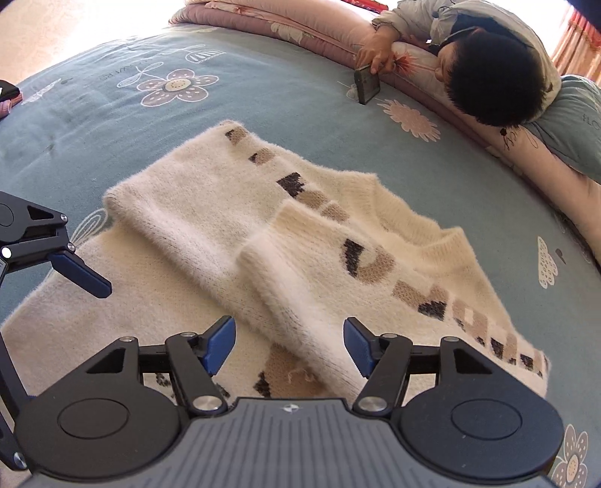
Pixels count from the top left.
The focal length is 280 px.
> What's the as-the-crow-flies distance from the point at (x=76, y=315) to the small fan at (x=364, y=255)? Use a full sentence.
I can't answer that: there isn't a small fan in the photo.
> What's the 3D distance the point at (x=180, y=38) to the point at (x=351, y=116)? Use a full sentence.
Measured point to point, the point at (x=180, y=38) and the point at (x=351, y=116) are 0.661m apart.
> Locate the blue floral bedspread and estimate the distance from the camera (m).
(x=113, y=113), 0.355m
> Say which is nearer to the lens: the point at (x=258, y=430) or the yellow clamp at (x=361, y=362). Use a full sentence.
No yellow clamp in view, so I can't say.
